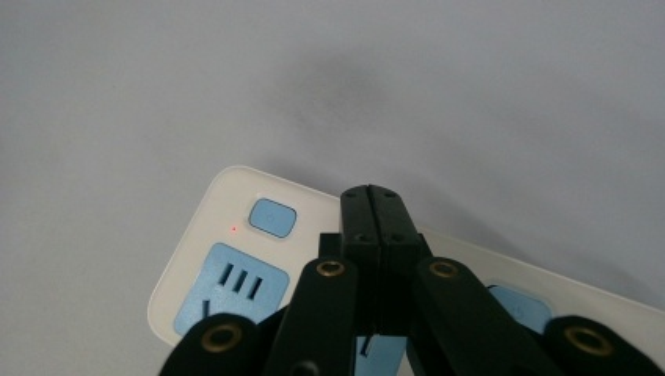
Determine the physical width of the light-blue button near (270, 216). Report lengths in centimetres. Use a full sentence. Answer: The light-blue button near (270, 216) is approximately 1.1 centimetres in width.
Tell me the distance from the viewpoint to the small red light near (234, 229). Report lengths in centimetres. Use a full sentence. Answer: Looking through the camera, the small red light near (234, 229) is about 12.7 centimetres away.
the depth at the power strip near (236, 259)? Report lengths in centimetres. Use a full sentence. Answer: In camera coordinates, the power strip near (236, 259) has a depth of 12.3 centimetres.
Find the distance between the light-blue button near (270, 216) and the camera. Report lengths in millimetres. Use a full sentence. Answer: The estimated depth of the light-blue button near (270, 216) from the camera is 126 millimetres.
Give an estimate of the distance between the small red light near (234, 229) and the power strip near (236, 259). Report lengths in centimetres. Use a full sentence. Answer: The actual distance between the small red light near (234, 229) and the power strip near (236, 259) is close to 1.1 centimetres.
